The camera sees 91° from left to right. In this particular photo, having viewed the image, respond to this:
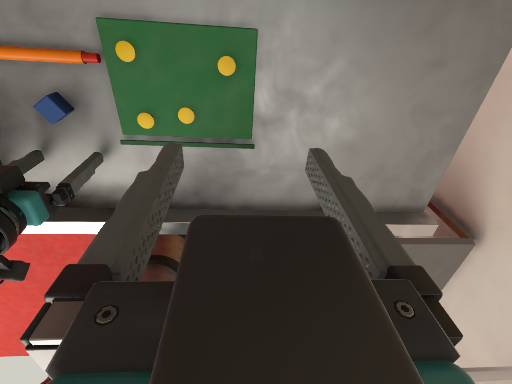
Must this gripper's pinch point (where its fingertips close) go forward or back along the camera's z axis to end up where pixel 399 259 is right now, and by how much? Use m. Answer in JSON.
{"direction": "back", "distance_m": 0.081}

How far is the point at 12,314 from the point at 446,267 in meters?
2.99

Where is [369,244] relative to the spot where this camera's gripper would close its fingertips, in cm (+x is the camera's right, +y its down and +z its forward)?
(4.8, 4.2, -7.4)

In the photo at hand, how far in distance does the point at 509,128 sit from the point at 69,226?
1.48m

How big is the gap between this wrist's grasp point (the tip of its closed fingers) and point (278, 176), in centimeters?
29.3

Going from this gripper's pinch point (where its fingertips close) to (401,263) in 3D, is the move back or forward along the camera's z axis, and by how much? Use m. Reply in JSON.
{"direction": "back", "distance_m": 0.082}

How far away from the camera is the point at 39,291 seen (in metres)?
1.87

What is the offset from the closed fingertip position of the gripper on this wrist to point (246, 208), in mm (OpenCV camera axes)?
(-12, 55, 325)

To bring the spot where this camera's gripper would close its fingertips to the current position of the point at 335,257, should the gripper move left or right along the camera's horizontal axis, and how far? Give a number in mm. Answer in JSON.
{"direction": "right", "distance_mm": 20}

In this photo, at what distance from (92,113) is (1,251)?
0.691 feet

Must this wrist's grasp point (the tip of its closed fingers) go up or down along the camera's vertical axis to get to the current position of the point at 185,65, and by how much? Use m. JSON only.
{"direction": "up", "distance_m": 0.148}

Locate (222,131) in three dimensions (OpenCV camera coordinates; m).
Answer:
(-0.052, -0.095, 0.396)

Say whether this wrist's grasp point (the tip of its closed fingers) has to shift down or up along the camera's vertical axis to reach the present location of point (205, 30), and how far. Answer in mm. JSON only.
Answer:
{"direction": "up", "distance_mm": 183}

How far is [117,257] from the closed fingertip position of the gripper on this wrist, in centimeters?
10.4

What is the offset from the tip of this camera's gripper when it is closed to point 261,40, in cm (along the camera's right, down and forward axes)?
(1.4, -18.0, 17.1)

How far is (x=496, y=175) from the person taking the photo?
1.06 metres

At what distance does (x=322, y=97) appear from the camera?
0.38 meters

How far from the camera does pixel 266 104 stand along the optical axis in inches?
15.15

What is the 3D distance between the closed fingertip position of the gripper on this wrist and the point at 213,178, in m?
0.29

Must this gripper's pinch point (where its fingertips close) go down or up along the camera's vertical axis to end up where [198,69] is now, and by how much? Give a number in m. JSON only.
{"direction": "up", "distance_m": 0.145}
